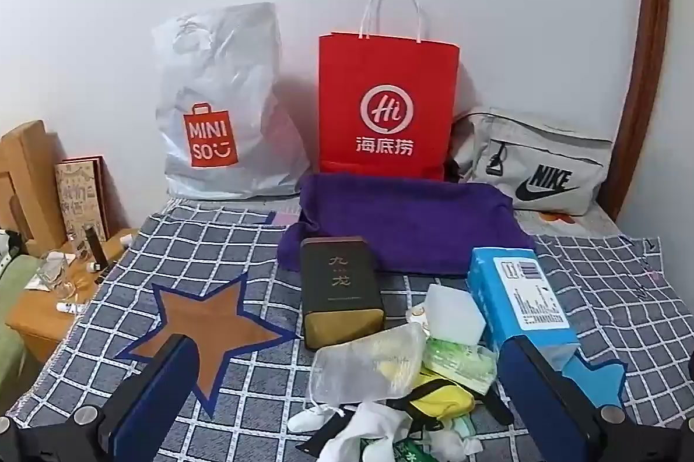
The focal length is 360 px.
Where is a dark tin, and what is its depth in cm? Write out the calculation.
Position in the image: (338, 291)
Edge pixels: (301, 295), (379, 291)
Size in pixels = √((379 − 301)² + (295 − 291)²) = 78 px
Real size ≈ 7.8 cm
Depth = focal length × real size / size in pixels = 360 × 7.8 / 78 = 36.0 cm
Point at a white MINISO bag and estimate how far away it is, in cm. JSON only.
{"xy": [227, 110], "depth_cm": 47.6}
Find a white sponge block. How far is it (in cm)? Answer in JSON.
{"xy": [452, 311], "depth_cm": 34.2}
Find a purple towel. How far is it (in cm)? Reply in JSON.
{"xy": [402, 221], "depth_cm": 56.4}
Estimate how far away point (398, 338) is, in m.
0.319
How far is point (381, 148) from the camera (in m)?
0.604
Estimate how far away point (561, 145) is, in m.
0.583
